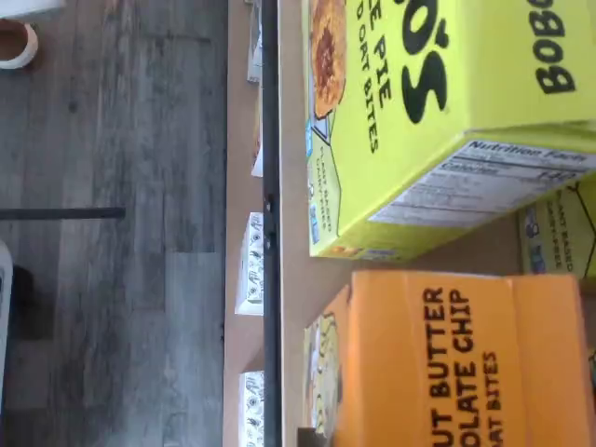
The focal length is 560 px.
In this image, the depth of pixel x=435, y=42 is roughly fifteen centimetres.
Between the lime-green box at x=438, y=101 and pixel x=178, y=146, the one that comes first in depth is the lime-green box at x=438, y=101.
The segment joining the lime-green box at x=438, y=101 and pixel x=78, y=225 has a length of ninety-two centimetres.
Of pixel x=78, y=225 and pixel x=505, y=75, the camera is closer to pixel x=505, y=75.
